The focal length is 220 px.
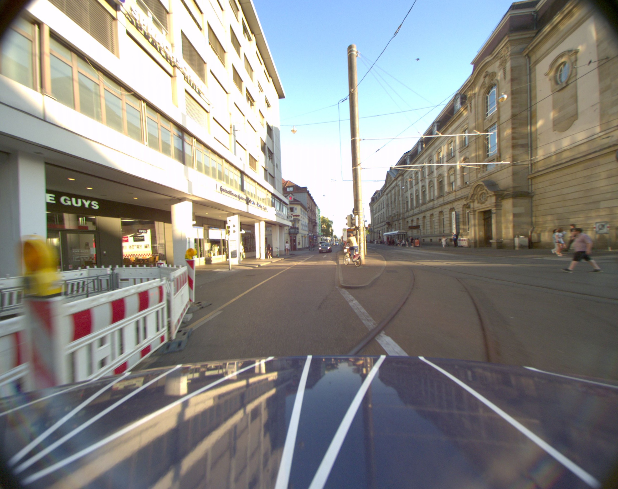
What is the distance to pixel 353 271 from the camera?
11.0 m

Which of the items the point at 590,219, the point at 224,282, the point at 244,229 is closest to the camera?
the point at 224,282

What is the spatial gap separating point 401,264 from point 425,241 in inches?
1212

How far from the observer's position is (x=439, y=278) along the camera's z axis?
8475 millimetres

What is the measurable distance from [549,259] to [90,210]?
76.1 feet

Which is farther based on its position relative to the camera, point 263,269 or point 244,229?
point 244,229

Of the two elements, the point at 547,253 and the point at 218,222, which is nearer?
the point at 547,253

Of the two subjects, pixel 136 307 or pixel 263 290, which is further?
pixel 263 290

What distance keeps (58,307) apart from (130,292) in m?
1.53

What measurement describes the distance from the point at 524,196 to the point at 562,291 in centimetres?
1854

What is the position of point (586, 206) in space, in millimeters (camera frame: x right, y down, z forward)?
(18819, -2746, 14776)

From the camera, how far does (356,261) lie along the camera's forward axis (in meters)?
11.9

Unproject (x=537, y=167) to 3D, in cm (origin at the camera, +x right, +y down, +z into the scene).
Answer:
(1914, -673, 1831)

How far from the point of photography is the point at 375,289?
7.15 m

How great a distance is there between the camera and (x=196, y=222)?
17883mm

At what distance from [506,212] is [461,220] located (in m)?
8.76

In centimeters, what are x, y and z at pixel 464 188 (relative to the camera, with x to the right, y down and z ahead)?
(1937, -727, 2722)

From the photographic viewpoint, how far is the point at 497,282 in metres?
7.42

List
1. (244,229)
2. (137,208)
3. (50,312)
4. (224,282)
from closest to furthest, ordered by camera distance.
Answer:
(50,312), (224,282), (137,208), (244,229)

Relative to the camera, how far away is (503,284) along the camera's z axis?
6.97 m

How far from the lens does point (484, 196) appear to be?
22.4 metres

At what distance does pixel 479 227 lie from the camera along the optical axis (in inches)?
925

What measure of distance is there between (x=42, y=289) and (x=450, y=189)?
3808 cm
